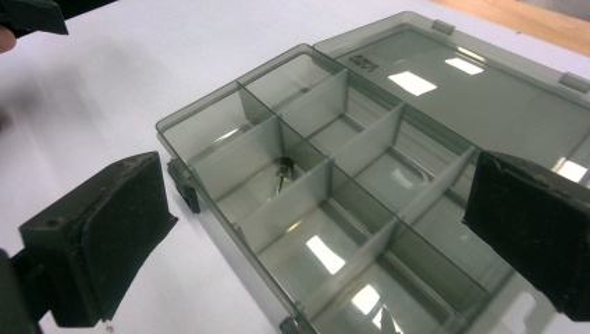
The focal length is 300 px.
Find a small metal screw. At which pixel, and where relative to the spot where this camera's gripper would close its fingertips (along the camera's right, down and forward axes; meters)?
[283,170], offset (-0.017, -0.006, 0.103)

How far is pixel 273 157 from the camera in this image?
0.216 meters

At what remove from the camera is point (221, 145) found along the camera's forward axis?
9.25 inches

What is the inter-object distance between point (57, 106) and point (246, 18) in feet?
0.709

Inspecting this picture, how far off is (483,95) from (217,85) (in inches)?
9.01

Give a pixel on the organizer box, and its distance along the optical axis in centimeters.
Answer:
(230, 125), 23.6 centimeters

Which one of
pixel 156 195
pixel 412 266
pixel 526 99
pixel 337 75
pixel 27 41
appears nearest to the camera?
pixel 156 195

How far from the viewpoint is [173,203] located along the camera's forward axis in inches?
8.21

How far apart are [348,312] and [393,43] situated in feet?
0.818

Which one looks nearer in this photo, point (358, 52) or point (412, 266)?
point (412, 266)

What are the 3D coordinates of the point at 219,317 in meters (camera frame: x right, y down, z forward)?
(-0.040, 0.081, 0.162)

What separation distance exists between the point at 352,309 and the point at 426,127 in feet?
0.375

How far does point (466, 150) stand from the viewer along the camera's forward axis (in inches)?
6.61

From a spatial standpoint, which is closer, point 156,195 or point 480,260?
point 156,195

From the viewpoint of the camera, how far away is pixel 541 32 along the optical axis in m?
0.321

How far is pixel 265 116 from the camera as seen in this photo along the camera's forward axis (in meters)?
0.210

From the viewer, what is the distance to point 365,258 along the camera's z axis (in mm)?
150

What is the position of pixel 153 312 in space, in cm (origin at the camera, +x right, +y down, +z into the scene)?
(-7.8, 8.0, 16.7)

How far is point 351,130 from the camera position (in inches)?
9.17
